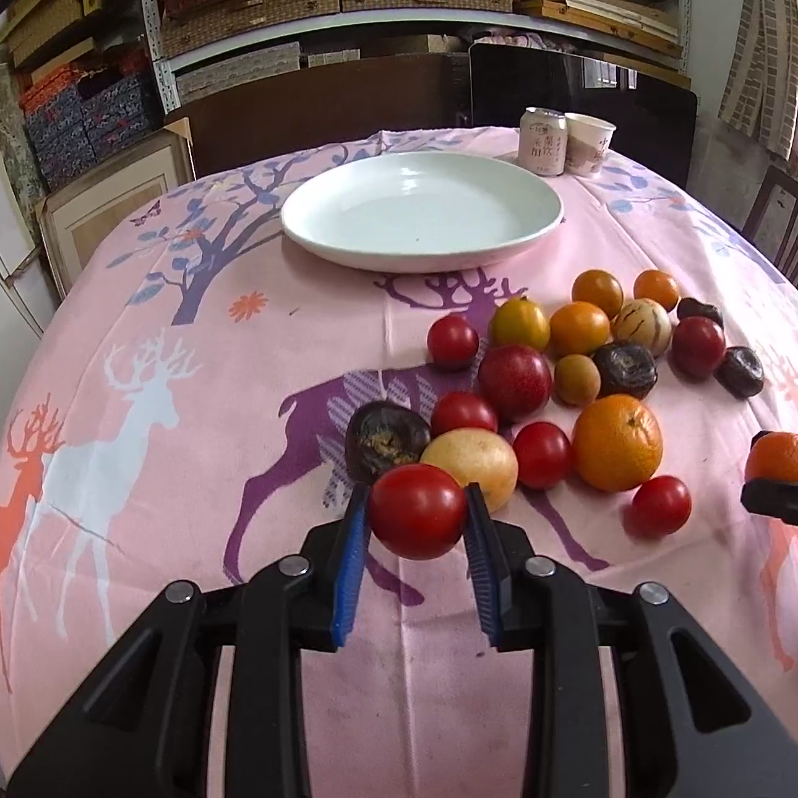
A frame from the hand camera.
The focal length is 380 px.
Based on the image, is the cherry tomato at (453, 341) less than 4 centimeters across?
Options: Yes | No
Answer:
Yes
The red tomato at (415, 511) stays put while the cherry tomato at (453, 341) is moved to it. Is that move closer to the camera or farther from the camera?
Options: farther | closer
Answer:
closer
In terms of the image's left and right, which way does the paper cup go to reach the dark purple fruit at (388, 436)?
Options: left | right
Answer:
left
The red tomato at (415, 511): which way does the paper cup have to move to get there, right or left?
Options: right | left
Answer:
left
